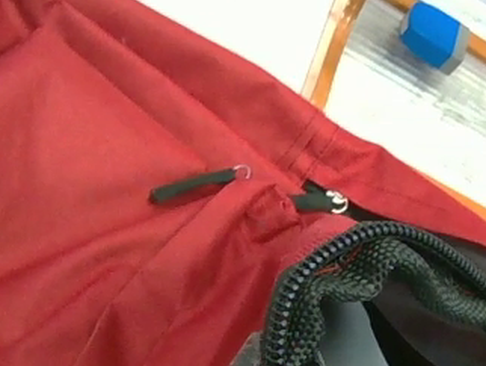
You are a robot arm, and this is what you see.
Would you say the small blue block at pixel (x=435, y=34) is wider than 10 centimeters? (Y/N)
N.

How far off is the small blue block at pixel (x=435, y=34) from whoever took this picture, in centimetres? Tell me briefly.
Looks like 51.7 centimeters.

